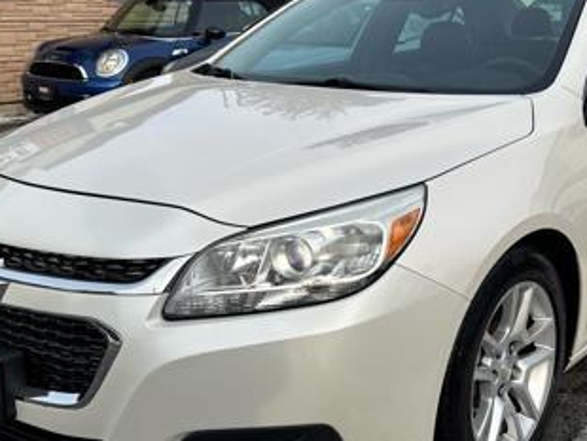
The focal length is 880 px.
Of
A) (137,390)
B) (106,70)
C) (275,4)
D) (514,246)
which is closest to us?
(137,390)

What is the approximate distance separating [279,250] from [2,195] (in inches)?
34.2

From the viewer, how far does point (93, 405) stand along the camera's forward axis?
6.99ft

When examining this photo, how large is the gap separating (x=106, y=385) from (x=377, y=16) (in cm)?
209

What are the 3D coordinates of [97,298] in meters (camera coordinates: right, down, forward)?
(-0.46, 0.18, 2.09)

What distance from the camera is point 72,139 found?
280cm

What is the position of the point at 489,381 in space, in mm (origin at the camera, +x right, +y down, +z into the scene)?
(562, 459, 2526)

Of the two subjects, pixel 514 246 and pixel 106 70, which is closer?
pixel 514 246

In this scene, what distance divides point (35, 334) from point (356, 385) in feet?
2.66

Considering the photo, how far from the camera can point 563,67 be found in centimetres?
291

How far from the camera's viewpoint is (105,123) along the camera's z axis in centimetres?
292

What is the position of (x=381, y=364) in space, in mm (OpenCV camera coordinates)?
(210, 341, 2102)

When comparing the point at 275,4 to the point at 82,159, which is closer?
the point at 82,159

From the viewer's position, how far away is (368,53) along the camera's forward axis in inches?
133

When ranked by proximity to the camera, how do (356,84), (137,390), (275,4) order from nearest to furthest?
(137,390), (356,84), (275,4)

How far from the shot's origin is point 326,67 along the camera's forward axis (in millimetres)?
3366

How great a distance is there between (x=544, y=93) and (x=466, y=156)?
56cm

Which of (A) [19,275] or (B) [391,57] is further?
(B) [391,57]

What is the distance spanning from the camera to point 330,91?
9.99 ft

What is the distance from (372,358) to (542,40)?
1.57 metres

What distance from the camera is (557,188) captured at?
2.60 metres

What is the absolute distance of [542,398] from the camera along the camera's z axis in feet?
9.04

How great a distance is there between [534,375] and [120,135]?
4.86 ft
